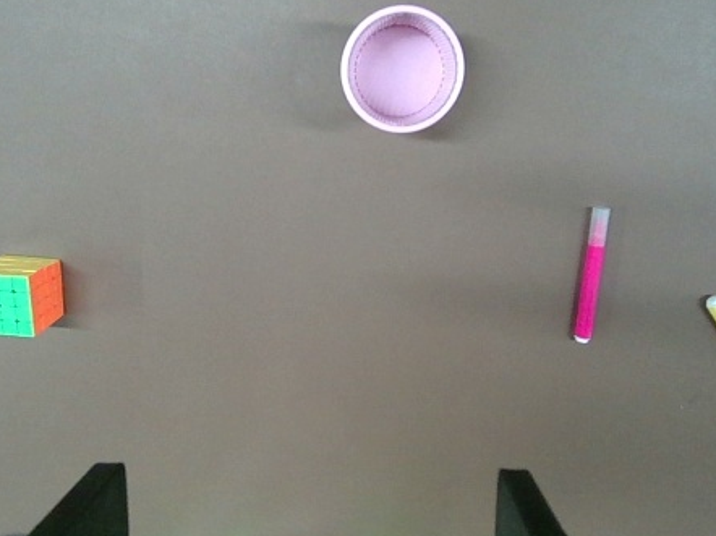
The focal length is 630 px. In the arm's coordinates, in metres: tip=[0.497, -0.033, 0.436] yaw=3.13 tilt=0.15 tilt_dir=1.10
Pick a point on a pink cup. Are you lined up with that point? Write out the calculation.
Pink cup: pixel (402, 72)
Where the gripper would land: (371, 231)
Error right in the image ~ 0.029 m
Error up in the image ~ 0.142 m
Image right, in the arm's axes = (cos(yaw), sin(yaw)) = (cos(3.13), sin(3.13)) = (-1.000, 0.012)
Image up, in the arm's axes = (-sin(yaw), cos(yaw)) = (-0.012, -1.000)
Move = error right * image right + error up * image up = 0.029 * (-1.000, 0.012) + 0.142 * (-0.012, -1.000) = (-0.031, -0.142) m
Goal = tip + move = (0.497, -0.033) + (-0.031, -0.142) = (0.466, -0.175) m
Distance to move = sqrt((-0.031)**2 + (-0.142)**2) = 0.145 m
Lined up (within 0.02 m)? 0.145 >= 0.02, so no
